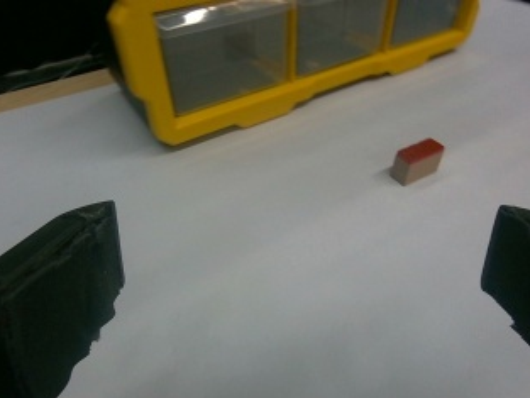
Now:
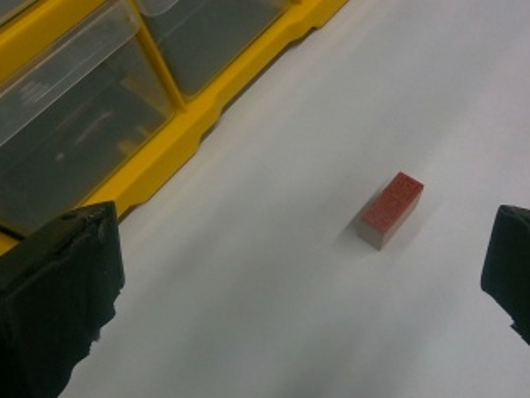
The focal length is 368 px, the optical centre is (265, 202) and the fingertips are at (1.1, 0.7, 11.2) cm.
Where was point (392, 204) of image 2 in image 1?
[420, 150]
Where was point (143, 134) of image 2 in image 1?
[256, 85]
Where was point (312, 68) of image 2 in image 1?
[380, 93]
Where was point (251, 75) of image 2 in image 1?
[339, 82]
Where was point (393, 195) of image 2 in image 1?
[422, 146]
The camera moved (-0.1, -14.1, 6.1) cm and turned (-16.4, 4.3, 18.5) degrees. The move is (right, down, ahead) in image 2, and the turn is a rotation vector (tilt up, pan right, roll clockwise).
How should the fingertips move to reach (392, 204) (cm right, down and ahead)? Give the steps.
Same point in image 1: (420, 150)
Lens distortion: small
With the camera's turn undone = (420, 150) rotated by (16.4, -4.3, -18.5) degrees = (359, -8)
Parallax in y = -8 - 204 = -212 px
Pixels from centre = -8 - 202 = -210 px
Depth = (focal length * move down - pixels from centre * move ahead) / parallax = (368 * (-14.1) - (-210) * 6.1) / (-212) = (-5188.8 - (-1281)) / (-212) = -3907.8 / (-212) = 18.4 cm
Right of the camera = (x - centre x) * depth / focal length = (392 - 265) * 18.4 / 368 = 6.3 cm
Down from the camera = (y - centre y) * depth / focal length = (204 - 202) * 18.4 / 368 = 0.1 cm
Offset = (right, down, depth) - fingertips = (6.3, 0.1, 18.4) - (1.1, 0.7, 11.2) = (5.2, -0.6, 7.2) cm
Would the fingertips close on that exact spot? no
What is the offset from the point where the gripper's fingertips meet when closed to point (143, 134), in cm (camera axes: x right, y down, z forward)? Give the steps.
Same point in image 1: (256, 85)
Lens distortion: small
With the camera's turn undone = (256, 85) rotated by (16.4, -4.3, -18.5) degrees = (164, -31)
Parallax in y = -31 - 134 = -165 px
Pixels from centre = -31 - 202 = -233 px
Depth = (focal length * move down - pixels from centre * move ahead) / parallax = (368 * (-14.1) - (-233) * 6.1) / (-165) = (-5188.8 - (-1421.3)) / (-165) = -3767.5 / (-165) = 22.8 cm
Right of the camera = (x - centre x) * depth / focal length = (143 - 265) * 22.8 / 368 = -7.6 cm
Down from the camera = (y - centre y) * depth / focal length = (134 - 202) * 22.8 / 368 = -4.2 cm
Offset = (right, down, depth) - fingertips = (-7.6, -4.2, 22.8) - (1.1, 0.7, 11.2) = (-8.7, -4.9, 11.6) cm
Would the fingertips close on that exact spot? no
